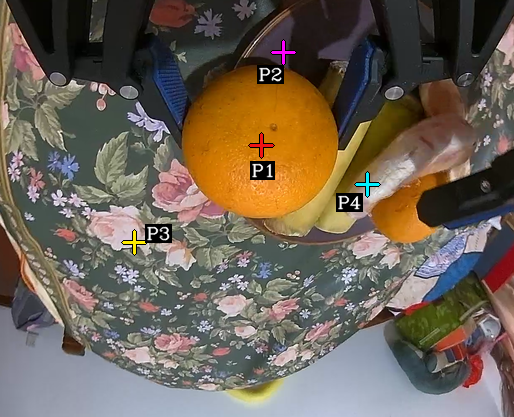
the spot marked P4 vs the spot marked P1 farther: spot marked P4
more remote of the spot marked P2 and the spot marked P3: spot marked P3
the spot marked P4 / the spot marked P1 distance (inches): 2.9
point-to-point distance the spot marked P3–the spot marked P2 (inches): 7.1
